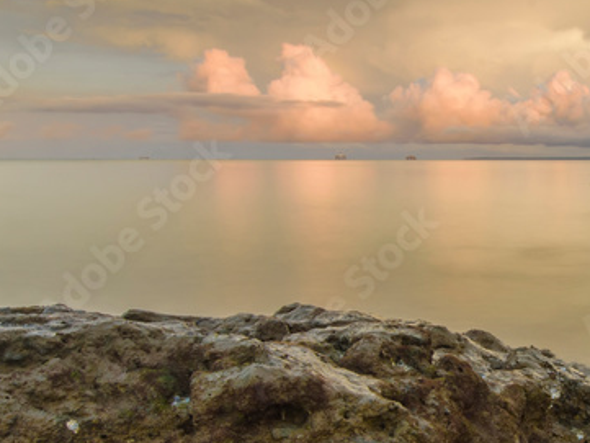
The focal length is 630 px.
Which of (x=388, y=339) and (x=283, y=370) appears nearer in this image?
(x=283, y=370)

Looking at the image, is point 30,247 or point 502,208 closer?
point 30,247

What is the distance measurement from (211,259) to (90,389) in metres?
13.1

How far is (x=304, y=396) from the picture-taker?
11.8 feet

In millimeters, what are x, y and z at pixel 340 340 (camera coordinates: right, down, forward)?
(345, 866, 4601)

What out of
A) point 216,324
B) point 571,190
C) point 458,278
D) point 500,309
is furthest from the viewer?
point 571,190

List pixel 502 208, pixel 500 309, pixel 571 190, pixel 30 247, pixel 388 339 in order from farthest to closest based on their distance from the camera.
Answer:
pixel 571 190, pixel 502 208, pixel 30 247, pixel 500 309, pixel 388 339

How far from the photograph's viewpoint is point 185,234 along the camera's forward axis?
21.3m

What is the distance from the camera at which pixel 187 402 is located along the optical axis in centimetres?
381

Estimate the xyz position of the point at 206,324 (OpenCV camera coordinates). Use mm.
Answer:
(-664, 896, 5728)

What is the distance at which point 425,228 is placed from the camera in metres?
23.3

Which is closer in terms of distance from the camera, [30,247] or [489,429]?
[489,429]

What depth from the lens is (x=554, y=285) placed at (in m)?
12.6

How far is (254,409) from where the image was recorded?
3624mm

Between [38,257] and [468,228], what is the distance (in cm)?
1323

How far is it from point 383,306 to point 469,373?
784cm

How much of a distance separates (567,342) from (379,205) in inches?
974

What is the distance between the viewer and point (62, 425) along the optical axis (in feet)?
12.2

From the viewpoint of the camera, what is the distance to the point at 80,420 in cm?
373

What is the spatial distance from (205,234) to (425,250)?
6.90m

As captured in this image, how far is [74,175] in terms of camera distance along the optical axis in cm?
7189

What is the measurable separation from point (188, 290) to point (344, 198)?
24.4 m

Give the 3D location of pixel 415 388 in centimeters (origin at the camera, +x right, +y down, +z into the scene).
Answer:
(75, 105, 388)
